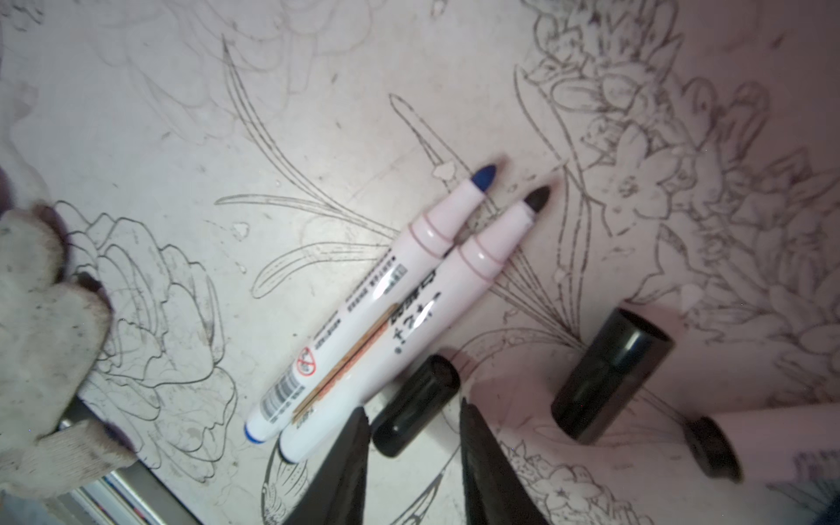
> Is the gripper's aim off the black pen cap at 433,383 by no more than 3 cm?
Yes
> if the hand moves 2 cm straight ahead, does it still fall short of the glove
Yes
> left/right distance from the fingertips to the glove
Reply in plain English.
18.7 cm to the left to line up with the glove.
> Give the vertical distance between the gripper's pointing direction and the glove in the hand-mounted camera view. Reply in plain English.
That's 8.1 cm down, gripper frame.
